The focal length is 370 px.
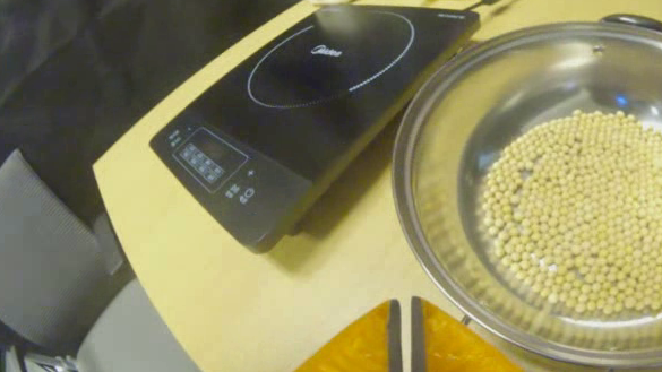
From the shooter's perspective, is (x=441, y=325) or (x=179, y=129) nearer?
(x=441, y=325)

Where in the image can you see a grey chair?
(52, 288)

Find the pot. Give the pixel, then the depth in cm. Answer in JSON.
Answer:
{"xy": [603, 193], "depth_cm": 19.1}

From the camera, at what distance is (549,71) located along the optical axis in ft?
0.746

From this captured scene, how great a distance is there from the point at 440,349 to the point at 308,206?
14.5cm

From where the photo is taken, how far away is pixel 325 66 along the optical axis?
0.321 m

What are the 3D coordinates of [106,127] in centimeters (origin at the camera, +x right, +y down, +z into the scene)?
(-56.0, -14.6, 75.6)

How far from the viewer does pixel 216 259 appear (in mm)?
284

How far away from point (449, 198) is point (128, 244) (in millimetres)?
329

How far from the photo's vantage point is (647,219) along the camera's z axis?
0.544ft

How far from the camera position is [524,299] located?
174 millimetres

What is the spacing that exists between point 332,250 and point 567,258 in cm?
15.5

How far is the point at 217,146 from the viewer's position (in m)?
0.286

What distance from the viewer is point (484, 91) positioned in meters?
0.230

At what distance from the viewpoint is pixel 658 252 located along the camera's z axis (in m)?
0.150

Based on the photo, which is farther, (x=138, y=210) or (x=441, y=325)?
(x=138, y=210)

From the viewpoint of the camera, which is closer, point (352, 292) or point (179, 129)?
point (352, 292)

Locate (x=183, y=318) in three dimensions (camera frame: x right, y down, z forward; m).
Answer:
(-0.122, 0.119, 0.257)

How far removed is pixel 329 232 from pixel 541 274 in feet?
0.481
